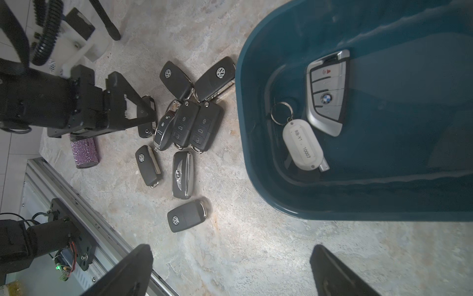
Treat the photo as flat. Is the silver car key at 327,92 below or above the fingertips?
above
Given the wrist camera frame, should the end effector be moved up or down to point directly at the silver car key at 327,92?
up
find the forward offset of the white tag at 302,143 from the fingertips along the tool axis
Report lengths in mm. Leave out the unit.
104
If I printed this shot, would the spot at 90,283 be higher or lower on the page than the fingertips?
lower
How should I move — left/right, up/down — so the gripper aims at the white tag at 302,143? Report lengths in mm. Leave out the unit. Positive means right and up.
(77, 17)
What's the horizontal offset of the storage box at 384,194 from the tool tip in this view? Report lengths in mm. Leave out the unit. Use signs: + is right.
136
